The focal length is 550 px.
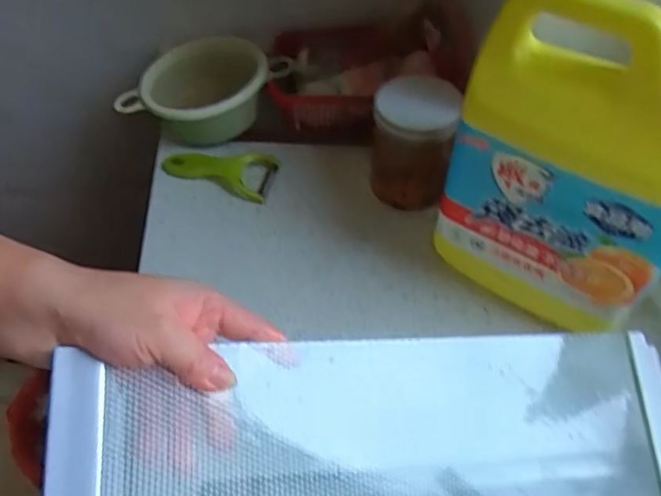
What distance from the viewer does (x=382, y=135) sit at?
0.527 m

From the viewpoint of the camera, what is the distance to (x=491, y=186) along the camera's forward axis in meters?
0.436

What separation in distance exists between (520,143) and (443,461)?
0.796ft

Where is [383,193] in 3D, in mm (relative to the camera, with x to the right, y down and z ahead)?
(58, -60, 601)

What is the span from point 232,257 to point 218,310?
0.249 m

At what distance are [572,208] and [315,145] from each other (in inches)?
13.13

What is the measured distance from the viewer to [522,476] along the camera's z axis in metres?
0.431

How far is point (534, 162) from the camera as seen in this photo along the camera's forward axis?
388mm

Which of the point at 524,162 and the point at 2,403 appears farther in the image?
the point at 2,403

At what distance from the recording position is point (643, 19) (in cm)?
31.4

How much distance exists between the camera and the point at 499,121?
1.258ft

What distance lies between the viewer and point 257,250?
1.874 feet

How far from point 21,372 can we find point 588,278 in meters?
1.248

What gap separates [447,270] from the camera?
535 millimetres

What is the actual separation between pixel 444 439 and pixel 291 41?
53.3 cm

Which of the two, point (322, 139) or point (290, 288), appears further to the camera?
point (322, 139)

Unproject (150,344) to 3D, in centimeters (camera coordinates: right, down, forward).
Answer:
(-9.2, 4.9, 28.1)

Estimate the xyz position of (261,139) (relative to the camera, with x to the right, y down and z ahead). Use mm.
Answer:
(-83, -131, 667)

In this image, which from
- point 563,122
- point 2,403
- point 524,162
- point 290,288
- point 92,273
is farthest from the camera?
point 2,403

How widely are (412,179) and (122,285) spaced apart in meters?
0.348

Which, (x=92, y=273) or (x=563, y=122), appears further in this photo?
(x=563, y=122)

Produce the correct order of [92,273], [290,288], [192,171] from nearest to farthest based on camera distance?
[92,273]
[290,288]
[192,171]

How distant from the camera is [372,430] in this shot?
41.6cm
